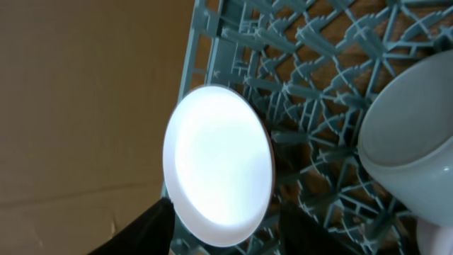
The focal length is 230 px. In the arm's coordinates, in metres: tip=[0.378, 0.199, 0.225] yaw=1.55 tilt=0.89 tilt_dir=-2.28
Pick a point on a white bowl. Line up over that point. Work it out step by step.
White bowl: pixel (405, 146)
Spot straight below the gripper: (358, 169)
Offset right in the picture: about 0.049 m
Offset up in the picture: about 0.027 m
Picture right, in the arm's axes = (cos(yaw), sin(yaw)) = (cos(1.55), sin(1.55)) = (0.021, 1.000)
Picture up, in the arm's axes = (-sin(yaw), cos(yaw)) = (-1.000, 0.021)
Move = offset right * picture right + offset up * picture up = 0.049 * (0.021, 1.000) + 0.027 * (-1.000, 0.021) = (-0.026, 0.050) m
New position = tip + move = (0.378, 0.199) + (-0.026, 0.050) = (0.352, 0.249) m
Length of the move = sqrt((-0.026)^2 + 0.050^2) = 0.056 m
Lined up before moving (within 0.02 m)? 0.056 >= 0.02, so no
